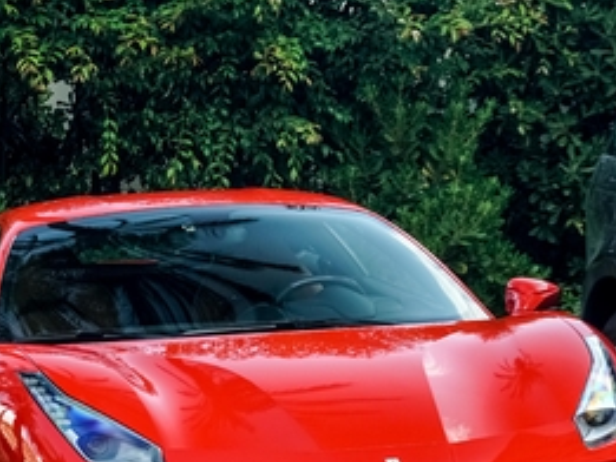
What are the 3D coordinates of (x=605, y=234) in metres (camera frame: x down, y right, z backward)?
(0.02, 1.26, -10.55)

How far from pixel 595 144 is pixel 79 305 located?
706cm

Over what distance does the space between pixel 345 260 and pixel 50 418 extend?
1710mm

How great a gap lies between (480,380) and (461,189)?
633 centimetres

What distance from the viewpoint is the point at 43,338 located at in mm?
8112

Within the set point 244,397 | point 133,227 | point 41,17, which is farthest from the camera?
point 41,17

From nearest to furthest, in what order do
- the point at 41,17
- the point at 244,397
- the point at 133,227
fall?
the point at 244,397 → the point at 133,227 → the point at 41,17

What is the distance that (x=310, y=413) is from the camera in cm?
726

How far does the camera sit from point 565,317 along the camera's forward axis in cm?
832

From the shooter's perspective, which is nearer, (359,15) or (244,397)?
(244,397)

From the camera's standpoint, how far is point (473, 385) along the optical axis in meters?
7.53

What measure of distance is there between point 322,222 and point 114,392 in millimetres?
1747

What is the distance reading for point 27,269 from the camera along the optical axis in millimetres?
8569

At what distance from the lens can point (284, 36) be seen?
13.7 m

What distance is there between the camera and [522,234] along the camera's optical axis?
50.0 ft

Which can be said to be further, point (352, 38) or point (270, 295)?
point (352, 38)

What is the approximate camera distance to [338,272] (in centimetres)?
857

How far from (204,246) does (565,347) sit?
1.41 metres

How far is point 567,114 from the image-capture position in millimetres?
14891

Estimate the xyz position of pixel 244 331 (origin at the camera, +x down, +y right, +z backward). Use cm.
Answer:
(33, -21, -812)

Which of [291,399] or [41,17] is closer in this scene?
[291,399]

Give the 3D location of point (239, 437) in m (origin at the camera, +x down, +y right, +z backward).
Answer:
(0.59, -0.20, -7.13)

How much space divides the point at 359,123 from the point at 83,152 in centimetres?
159
